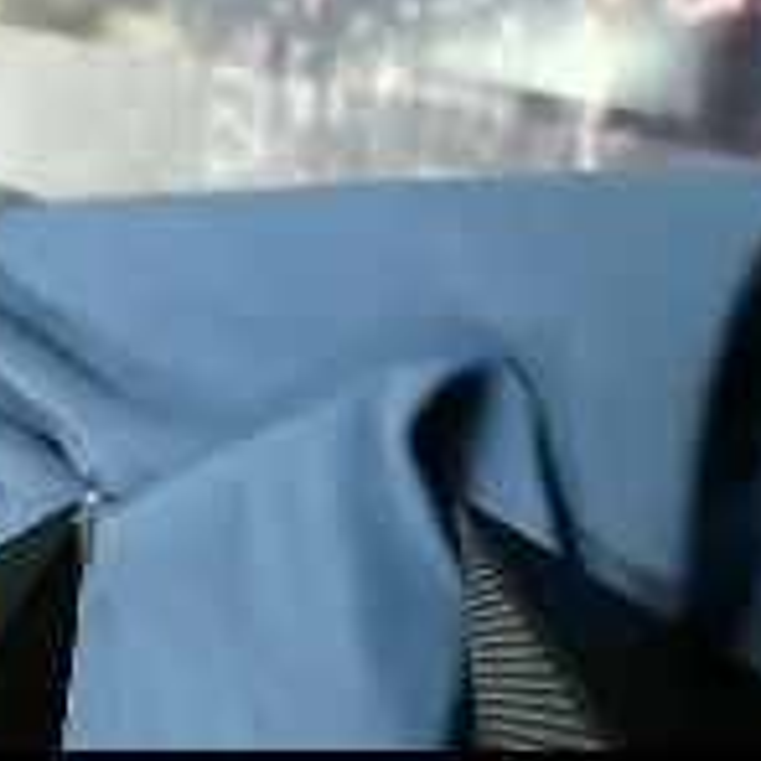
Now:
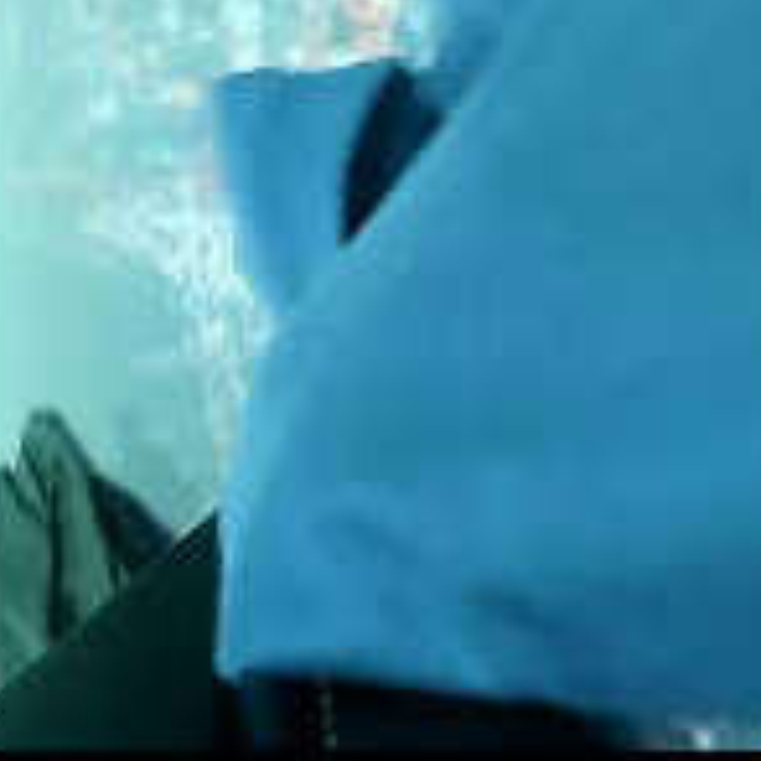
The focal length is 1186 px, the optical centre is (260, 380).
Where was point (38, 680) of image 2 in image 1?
on the gripper
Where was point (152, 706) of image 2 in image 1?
on the gripper
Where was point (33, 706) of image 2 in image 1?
on the gripper
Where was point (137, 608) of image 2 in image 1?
on the gripper
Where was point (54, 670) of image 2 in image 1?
on the gripper
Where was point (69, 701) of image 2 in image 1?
on the gripper
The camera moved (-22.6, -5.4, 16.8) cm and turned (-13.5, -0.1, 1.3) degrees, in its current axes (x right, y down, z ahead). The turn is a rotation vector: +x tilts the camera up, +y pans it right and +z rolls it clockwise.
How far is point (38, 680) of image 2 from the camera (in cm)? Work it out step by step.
Match in image 1: it moves with the camera, so can't triangulate
Depth by eye ≈ 10.9 cm
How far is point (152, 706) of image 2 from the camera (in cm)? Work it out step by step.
Match in image 1: it moves with the camera, so can't triangulate
Depth by eye ≈ 10.6 cm
